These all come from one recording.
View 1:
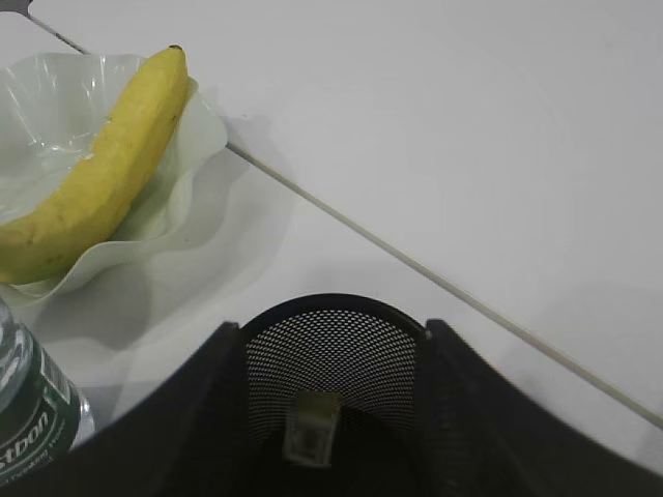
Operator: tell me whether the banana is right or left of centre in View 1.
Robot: Left
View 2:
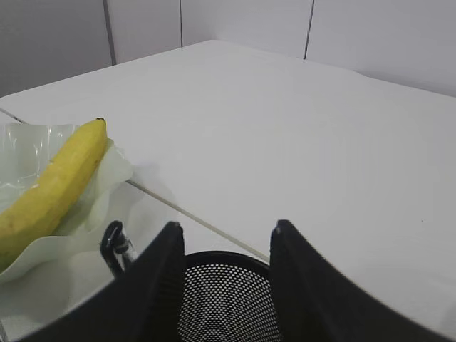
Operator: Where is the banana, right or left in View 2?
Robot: Left
